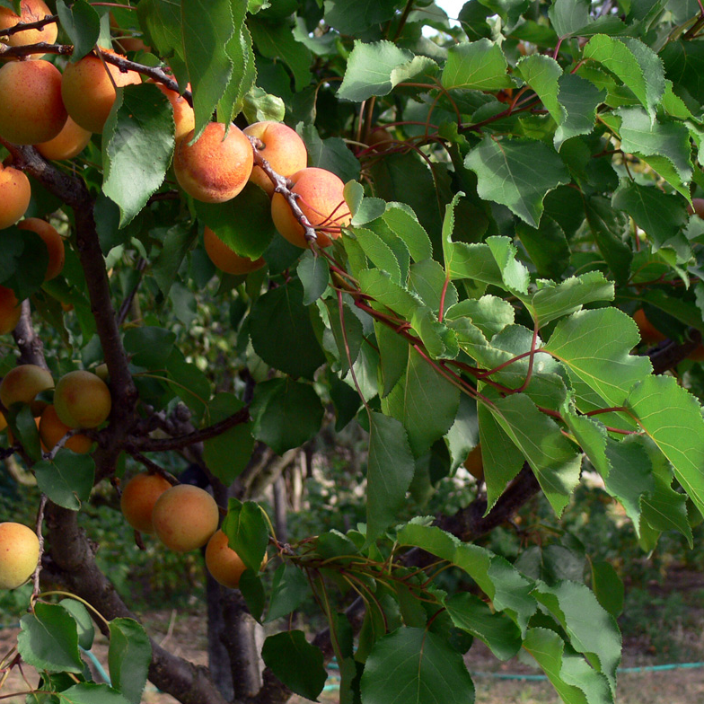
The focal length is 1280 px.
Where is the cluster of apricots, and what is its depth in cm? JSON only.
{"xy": [238, 170], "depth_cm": 68.4}
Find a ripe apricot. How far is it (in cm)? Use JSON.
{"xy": [27, 101], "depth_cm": 69.9}
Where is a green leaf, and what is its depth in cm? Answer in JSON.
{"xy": [682, 441], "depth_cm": 61.2}
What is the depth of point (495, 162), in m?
0.80
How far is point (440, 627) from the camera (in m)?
0.86
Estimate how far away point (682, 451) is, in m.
0.61
